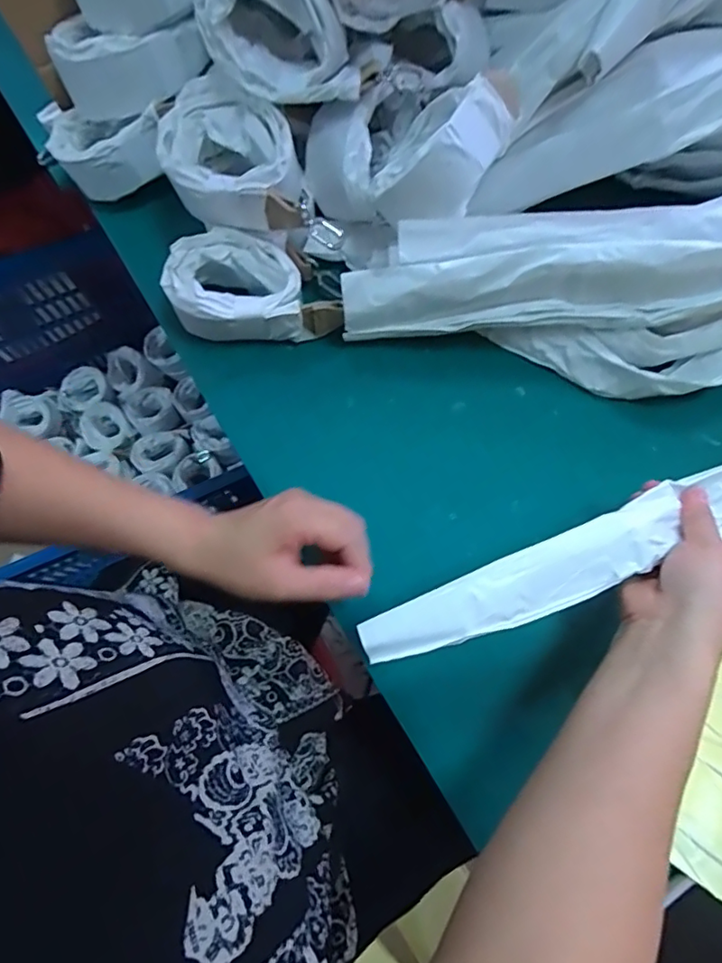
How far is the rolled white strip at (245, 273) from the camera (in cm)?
44.0
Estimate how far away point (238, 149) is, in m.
0.394
